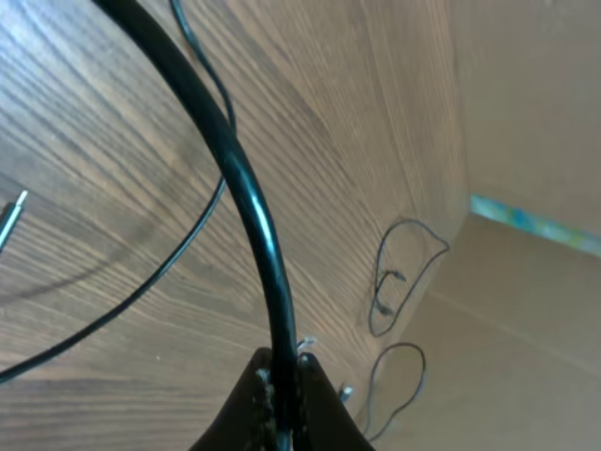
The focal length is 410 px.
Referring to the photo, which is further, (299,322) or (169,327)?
(299,322)

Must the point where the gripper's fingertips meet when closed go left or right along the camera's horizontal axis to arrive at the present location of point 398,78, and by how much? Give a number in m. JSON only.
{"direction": "right", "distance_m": 0.118}

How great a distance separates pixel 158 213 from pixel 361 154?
26.4 cm

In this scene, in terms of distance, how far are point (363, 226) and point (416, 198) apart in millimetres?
154

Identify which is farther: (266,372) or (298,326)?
(298,326)

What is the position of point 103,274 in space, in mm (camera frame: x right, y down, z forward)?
(-134, 34, 272)

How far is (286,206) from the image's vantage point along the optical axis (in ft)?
1.320

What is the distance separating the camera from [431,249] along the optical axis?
0.824m

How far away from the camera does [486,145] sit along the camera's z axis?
0.720m

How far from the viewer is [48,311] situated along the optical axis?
0.251 metres

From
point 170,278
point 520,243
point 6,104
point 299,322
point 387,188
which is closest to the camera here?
point 6,104

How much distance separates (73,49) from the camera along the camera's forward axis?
0.691 feet

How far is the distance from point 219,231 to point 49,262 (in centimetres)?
13.3

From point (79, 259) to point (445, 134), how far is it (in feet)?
1.867

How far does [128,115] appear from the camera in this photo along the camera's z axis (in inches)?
9.71

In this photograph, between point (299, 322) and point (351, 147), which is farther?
point (299, 322)

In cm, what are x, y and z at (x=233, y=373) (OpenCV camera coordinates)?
(-7.2, 15.9, 43.4)

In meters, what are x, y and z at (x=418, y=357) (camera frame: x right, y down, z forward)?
(0.247, 0.276, 0.854)

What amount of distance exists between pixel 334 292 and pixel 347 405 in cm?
33.1

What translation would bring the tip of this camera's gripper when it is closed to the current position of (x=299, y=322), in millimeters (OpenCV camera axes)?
(2, 87, 413)

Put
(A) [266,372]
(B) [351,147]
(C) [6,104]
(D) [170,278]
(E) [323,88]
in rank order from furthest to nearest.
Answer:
(B) [351,147] → (E) [323,88] → (D) [170,278] → (C) [6,104] → (A) [266,372]

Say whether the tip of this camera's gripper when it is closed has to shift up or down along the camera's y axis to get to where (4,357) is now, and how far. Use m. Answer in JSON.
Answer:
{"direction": "down", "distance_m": 0.046}

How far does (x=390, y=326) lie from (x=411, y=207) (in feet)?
0.857

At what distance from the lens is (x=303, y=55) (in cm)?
34.6

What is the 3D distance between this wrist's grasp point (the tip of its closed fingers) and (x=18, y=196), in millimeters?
198

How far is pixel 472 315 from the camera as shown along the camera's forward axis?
85.0cm

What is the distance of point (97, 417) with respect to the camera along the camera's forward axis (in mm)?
311
